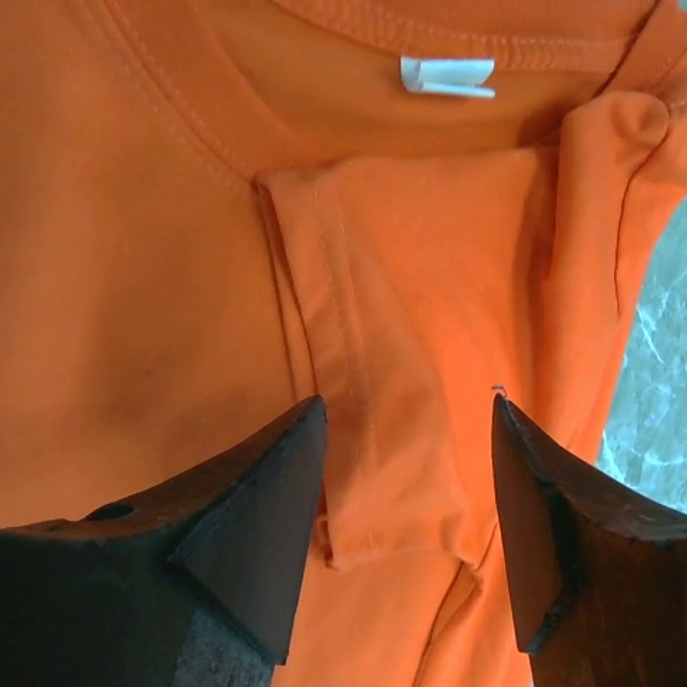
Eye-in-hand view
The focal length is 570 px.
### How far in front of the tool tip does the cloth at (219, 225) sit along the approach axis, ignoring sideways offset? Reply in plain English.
Measured along the approach axis, the fingertips are short of the cloth by 45 mm.

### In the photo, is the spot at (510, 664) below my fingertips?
Yes.

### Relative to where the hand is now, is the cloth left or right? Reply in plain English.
To grasp the cloth, the jaws have to slide left.

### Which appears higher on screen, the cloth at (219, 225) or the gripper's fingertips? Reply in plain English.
The cloth at (219, 225) is higher in the image.

